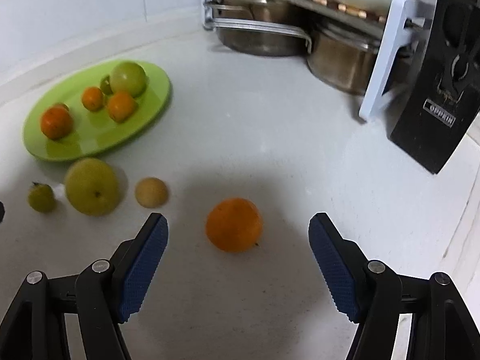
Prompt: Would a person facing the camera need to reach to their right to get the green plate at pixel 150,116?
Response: Yes

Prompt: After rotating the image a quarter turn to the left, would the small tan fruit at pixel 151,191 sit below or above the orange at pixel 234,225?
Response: Below

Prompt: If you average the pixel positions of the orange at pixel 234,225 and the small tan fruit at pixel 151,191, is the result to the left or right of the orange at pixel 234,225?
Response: Left

